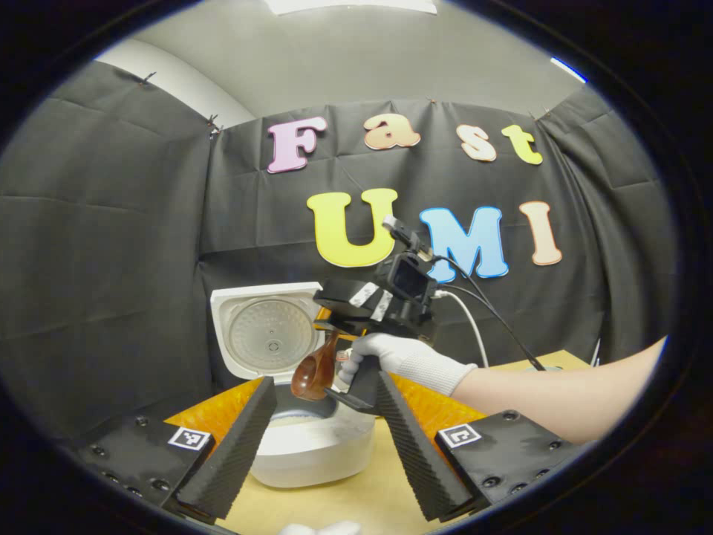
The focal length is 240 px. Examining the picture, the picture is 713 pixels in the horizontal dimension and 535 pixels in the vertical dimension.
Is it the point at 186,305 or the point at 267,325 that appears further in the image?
the point at 186,305

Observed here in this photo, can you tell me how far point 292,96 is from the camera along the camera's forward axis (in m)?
1.751

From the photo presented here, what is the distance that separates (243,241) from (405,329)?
0.876 m

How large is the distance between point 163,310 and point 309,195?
2.584ft

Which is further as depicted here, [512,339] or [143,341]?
[512,339]

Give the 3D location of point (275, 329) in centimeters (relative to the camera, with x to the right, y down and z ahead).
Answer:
(-18.4, 16.3, 50.4)

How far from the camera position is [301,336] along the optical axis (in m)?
0.538

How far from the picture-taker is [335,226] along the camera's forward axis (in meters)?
0.911

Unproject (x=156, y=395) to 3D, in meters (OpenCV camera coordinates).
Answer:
(-0.696, 0.535, 0.497)

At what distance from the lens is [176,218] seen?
0.746 metres

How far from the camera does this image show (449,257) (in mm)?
876

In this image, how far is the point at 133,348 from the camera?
474mm

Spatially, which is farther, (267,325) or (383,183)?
(383,183)

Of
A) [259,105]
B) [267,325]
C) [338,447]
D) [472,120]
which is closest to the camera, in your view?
[338,447]

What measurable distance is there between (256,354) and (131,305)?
1.669 feet

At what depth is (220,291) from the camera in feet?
1.417

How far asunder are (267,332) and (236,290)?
0.135 meters

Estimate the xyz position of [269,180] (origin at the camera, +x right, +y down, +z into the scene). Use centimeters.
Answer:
(-37.1, -44.3, 93.3)

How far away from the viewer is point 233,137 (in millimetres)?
949

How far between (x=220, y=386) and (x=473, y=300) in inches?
47.67

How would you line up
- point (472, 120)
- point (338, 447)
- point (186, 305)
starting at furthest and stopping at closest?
1. point (472, 120)
2. point (186, 305)
3. point (338, 447)

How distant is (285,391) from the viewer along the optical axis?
0.503 meters

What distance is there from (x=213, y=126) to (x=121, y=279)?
1.070 m
